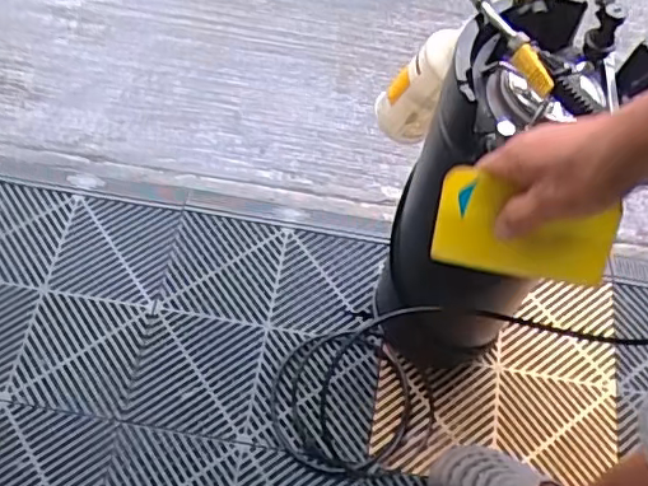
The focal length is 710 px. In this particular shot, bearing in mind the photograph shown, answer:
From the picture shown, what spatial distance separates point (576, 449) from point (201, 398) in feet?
1.948

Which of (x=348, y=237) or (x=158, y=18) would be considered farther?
(x=158, y=18)

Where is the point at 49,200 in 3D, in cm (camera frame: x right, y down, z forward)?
(-51.6, -8.0, 131.6)

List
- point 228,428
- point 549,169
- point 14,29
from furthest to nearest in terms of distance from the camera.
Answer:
point 14,29, point 228,428, point 549,169

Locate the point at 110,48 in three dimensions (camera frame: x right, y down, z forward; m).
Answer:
(-0.481, -0.437, 1.580)

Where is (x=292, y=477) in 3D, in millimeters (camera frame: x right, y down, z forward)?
(-49, 359, 1080)

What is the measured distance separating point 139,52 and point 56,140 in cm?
30.6

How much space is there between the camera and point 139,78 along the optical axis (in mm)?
1532

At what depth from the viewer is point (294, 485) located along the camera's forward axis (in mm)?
1074

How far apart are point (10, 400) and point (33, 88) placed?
0.697 m

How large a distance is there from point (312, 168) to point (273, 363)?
0.410 metres

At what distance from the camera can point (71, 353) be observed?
116.3 cm

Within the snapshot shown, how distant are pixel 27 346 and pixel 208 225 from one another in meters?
0.369

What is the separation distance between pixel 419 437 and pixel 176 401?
0.391 metres

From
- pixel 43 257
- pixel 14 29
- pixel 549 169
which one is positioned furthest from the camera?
pixel 14 29

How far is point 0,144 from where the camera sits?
1.379 metres

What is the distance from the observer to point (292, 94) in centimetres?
149.6

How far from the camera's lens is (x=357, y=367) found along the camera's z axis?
1157mm

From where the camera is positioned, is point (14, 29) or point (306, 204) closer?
point (306, 204)

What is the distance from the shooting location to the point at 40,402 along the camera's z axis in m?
1.119

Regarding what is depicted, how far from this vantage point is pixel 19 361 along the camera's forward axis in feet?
3.756

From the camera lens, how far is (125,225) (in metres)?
1.289
